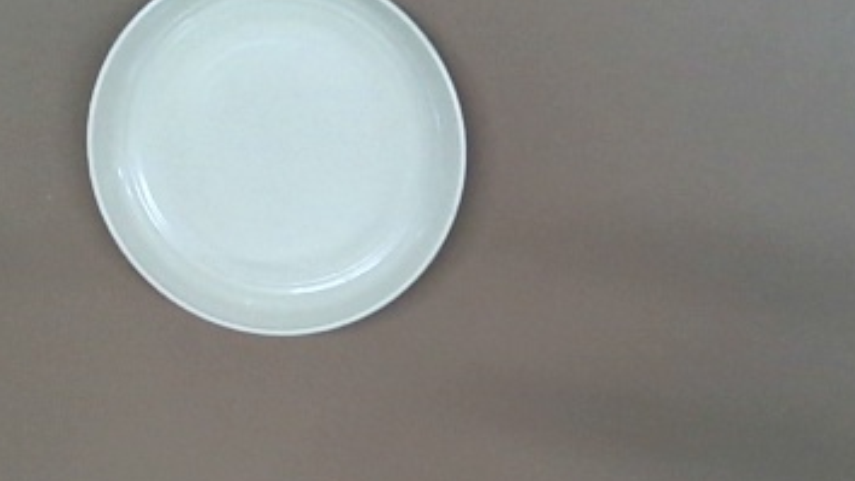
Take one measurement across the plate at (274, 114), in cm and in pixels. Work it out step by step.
Physical span ≈ 19.9 cm
Opposite edges: (88, 147), (464, 147)
Span in the image = 464 - 88 = 376 px
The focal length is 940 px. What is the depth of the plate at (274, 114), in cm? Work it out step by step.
Distance from the camera = focal length · physical span / span in the image = 940 · 19.9 / 376 = 49.8 cm
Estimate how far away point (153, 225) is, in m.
0.522
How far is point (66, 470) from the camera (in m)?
0.592
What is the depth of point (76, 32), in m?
0.500
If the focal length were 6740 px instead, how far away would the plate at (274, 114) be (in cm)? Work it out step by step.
Distance from the camera = focal length · physical span / span in the image = 6740 · 19.9 / 376 = 356.7 cm
